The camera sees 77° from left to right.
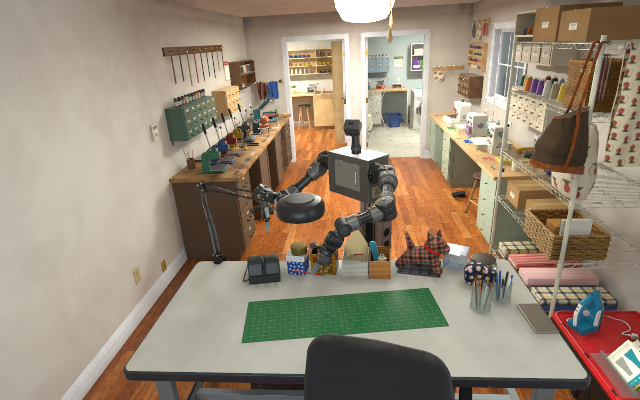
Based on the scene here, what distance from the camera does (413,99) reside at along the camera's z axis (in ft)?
30.092

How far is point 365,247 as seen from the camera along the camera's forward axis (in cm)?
229.5

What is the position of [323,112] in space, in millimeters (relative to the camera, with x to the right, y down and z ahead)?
(84, -2096, 9696)

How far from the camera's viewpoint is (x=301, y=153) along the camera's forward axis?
25.850 feet

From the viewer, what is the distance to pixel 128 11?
10.493ft

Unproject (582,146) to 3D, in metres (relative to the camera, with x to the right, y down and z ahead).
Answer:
(1.396, -0.285, 2.153)

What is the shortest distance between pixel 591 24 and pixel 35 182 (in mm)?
3266

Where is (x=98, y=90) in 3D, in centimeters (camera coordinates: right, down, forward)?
(-153.3, -75.8, 280.2)

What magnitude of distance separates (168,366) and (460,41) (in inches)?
251.34

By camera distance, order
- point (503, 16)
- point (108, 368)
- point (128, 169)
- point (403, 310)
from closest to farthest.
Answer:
1. point (403, 310)
2. point (108, 368)
3. point (128, 169)
4. point (503, 16)

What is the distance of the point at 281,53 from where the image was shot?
6670 mm

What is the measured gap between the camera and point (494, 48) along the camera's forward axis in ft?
17.544

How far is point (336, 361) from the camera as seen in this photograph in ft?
4.314

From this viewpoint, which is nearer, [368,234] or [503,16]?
[368,234]

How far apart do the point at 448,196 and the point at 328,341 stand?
14.598ft

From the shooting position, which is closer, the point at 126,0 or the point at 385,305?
the point at 385,305

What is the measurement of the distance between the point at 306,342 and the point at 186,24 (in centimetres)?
382.1

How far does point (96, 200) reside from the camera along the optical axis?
9.040 ft

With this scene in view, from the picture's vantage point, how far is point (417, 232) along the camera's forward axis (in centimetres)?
446.6

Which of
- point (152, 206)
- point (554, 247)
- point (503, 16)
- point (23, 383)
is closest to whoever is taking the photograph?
point (23, 383)

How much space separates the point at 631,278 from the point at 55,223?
12.203 feet

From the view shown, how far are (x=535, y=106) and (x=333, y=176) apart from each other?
2.307 metres

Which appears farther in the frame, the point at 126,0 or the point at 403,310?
the point at 126,0
